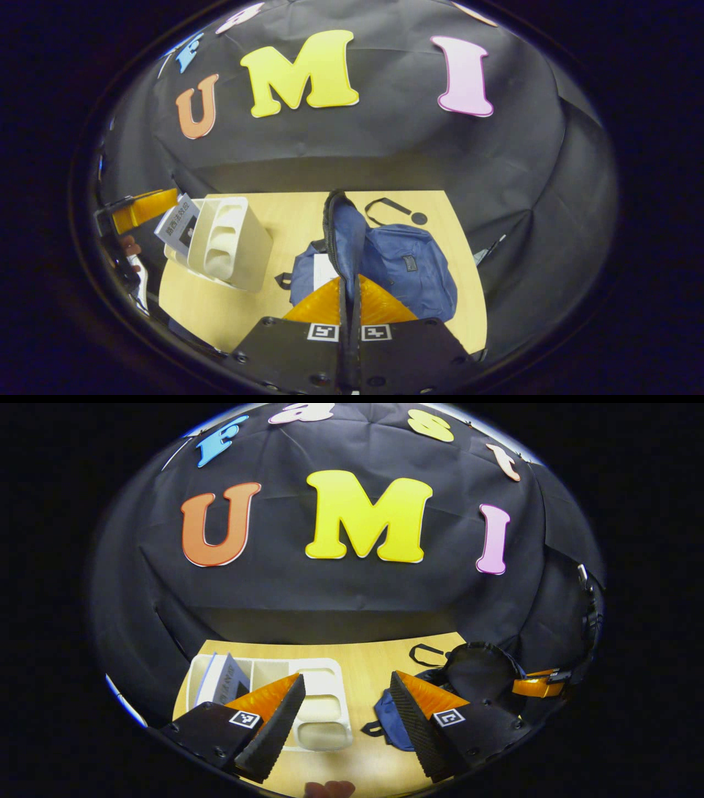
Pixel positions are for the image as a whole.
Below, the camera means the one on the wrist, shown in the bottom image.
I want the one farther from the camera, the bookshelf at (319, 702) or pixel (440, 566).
Pixel (440, 566).
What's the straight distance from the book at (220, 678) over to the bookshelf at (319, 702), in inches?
7 inches.
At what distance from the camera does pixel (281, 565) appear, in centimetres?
47 centimetres.
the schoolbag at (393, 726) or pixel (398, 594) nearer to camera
The schoolbag at (393, 726).
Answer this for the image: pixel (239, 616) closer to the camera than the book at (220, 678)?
No.
